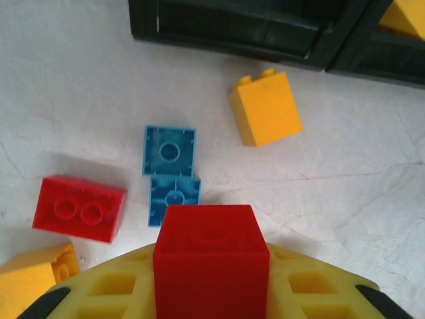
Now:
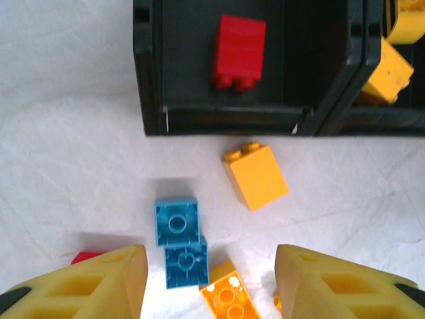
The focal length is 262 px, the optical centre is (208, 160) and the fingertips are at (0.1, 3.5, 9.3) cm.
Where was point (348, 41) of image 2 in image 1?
out of view
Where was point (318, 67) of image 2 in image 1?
out of view
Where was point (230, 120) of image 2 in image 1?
[236, 30]
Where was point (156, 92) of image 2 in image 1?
out of view
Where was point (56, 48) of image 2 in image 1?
out of view
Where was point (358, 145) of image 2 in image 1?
[385, 101]
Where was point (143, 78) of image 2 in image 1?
out of view
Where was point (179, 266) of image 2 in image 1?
[166, 204]
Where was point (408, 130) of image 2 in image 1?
out of view
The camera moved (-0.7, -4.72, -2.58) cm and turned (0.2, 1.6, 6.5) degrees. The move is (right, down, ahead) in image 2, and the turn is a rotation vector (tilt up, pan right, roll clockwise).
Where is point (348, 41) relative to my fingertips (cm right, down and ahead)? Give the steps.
In image 1: out of view, so can't triangulate
Estimated depth ~ 13.9 cm
Right of the camera = (x - centre x) * depth / focal length = (348 - 208) * 13.9 / 262 = 7.4 cm
Down from the camera = (y - centre y) * depth / focal length = (41 - 160) * 13.9 / 262 = -6.3 cm
Offset = (right, down, depth) - fingertips = (7.4, -6.3, 13.9) - (0.1, 3.5, 9.3) = (7.3, -9.8, 4.6) cm
Would closing now pinch that exact spot? no
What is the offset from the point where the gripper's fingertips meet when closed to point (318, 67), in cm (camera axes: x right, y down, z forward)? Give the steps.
In image 1: out of view, so can't triangulate
Estimated depth ~ 16.4 cm
Right of the camera = (x - centre x) * depth / focal length = (318 - 208) * 16.4 / 262 = 6.9 cm
Down from the camera = (y - centre y) * depth / focal length = (67 - 160) * 16.4 / 262 = -5.8 cm
Offset = (right, down, depth) - fingertips = (6.9, -5.8, 16.4) - (0.1, 3.5, 9.3) = (6.8, -9.3, 7.1) cm
Would closing now pinch that exact spot? no
